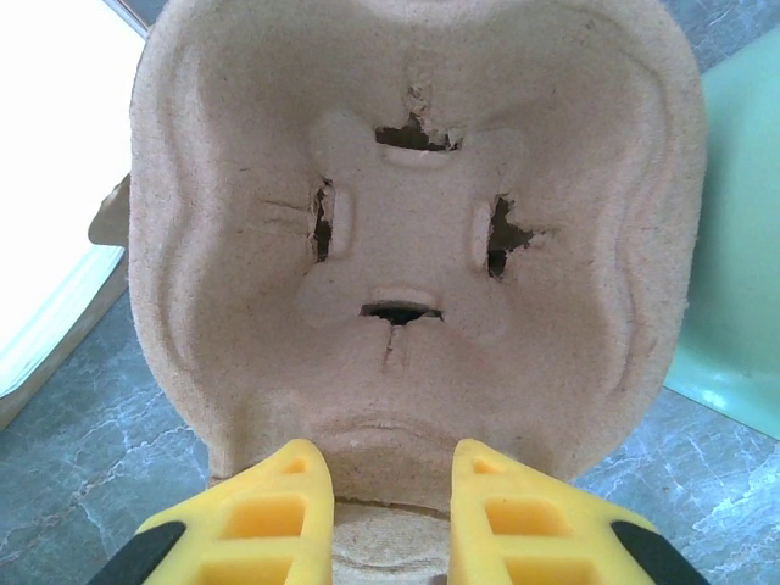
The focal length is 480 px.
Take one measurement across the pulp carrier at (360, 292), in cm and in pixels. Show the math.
Actual size ≈ 10.4 cm
Edges: (131, 292), (684, 292)
Size in pixels = 684 - 131 = 553 px
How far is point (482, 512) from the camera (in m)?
0.066
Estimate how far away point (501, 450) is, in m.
0.093
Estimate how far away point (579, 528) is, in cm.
6.1
